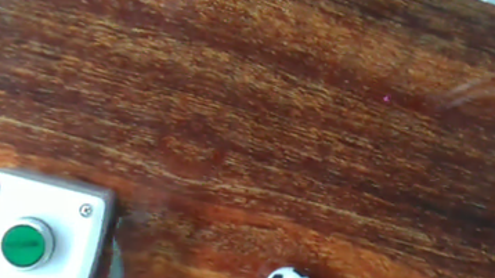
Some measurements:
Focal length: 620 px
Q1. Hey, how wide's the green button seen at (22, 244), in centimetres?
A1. Probably around 2.4cm.

